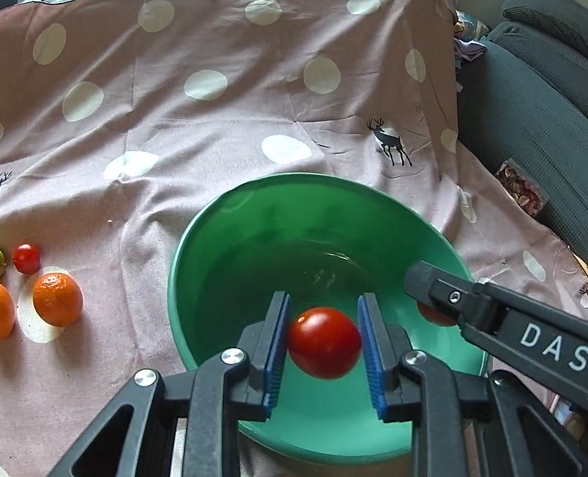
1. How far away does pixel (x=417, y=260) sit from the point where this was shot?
230 mm
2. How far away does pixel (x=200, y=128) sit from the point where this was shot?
363 mm
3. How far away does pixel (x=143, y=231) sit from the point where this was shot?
208 mm
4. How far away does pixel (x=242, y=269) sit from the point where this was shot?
232 mm
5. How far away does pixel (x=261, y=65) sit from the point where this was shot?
431 mm
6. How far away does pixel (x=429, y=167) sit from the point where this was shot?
466 mm
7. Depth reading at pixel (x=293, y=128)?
417 mm
